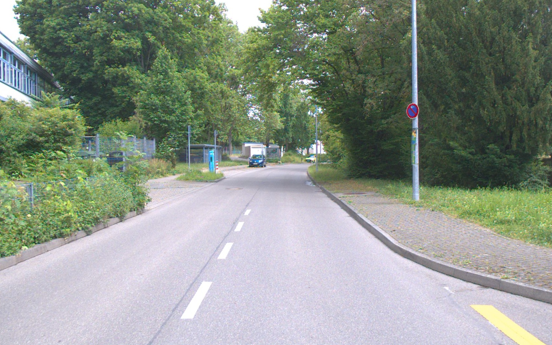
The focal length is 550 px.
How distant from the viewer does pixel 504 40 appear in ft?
53.9

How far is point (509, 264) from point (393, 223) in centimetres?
430

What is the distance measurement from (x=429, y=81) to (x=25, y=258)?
47.9 feet

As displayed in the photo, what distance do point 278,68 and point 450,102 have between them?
1067 centimetres

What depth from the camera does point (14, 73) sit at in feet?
144

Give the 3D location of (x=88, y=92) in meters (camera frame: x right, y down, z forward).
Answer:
(-17.75, -7.28, 53.02)

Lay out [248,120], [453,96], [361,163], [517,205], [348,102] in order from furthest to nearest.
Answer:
[248,120], [361,163], [348,102], [453,96], [517,205]

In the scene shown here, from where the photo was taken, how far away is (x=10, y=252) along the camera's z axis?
7789 mm

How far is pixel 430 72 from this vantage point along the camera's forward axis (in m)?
18.6

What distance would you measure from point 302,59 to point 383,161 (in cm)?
786

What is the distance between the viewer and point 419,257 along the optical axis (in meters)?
8.26

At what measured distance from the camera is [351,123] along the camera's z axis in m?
29.7

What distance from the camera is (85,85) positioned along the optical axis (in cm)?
5182

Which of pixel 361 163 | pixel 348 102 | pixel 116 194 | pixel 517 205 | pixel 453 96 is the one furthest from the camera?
pixel 361 163

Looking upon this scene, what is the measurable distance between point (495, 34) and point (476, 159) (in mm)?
3977

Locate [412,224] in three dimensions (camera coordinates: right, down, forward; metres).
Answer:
(2.80, 1.02, 11.18)

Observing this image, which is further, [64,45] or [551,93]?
[64,45]

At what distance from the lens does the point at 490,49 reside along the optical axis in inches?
672

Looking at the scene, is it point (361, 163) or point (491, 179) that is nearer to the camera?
point (491, 179)

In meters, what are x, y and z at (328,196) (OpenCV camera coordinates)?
(2.00, 0.89, 20.89)

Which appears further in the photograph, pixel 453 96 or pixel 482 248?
pixel 453 96

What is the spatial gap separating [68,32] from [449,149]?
136ft

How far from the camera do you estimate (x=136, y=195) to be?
46.6 feet
